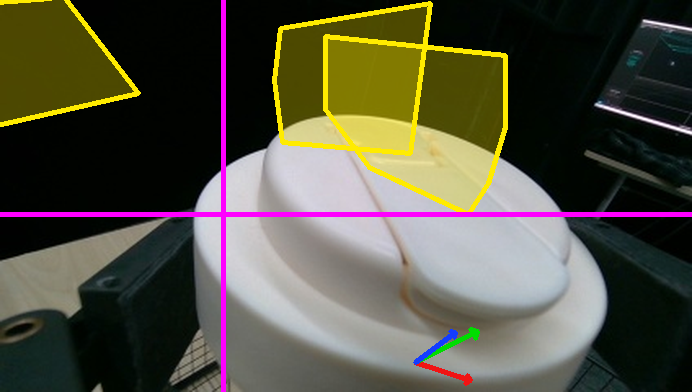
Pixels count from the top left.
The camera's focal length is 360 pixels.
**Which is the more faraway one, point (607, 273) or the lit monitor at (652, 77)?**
The lit monitor at (652, 77).

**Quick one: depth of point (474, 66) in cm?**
~139 centimetres.

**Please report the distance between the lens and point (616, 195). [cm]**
~163 centimetres.

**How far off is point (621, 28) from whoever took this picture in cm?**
~121 centimetres.

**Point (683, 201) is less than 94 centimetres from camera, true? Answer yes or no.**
No.

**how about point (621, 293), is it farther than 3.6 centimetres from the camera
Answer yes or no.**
Yes.

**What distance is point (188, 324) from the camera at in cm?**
~8 centimetres.

